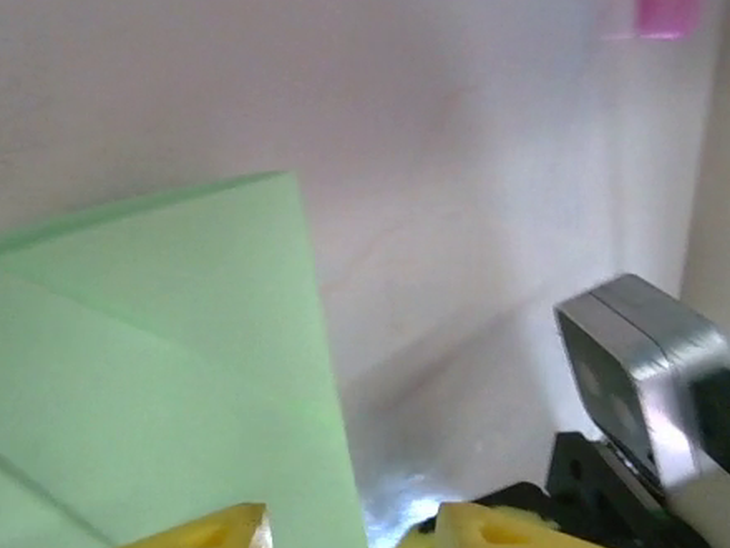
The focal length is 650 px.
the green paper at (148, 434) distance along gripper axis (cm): 5
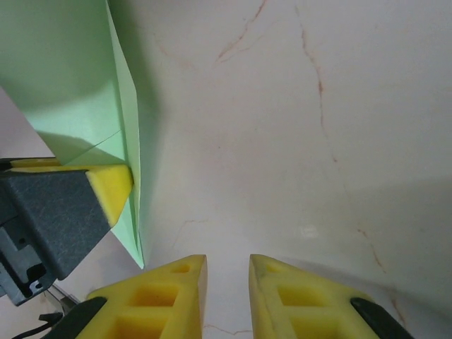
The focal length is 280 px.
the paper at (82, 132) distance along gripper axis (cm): 8
